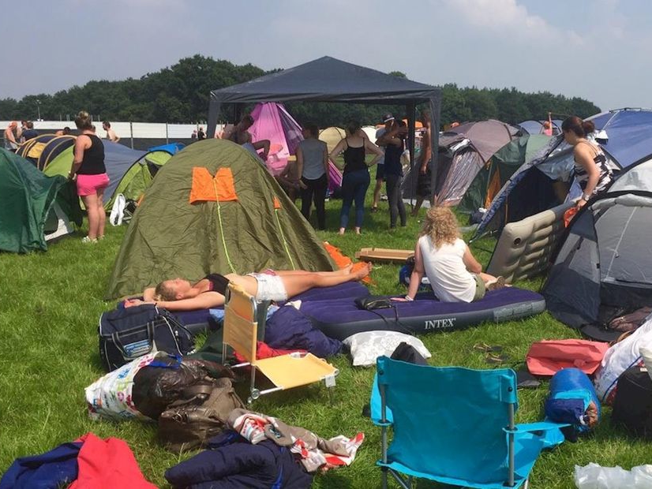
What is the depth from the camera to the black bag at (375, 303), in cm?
603.1
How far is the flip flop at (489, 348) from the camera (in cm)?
566.8
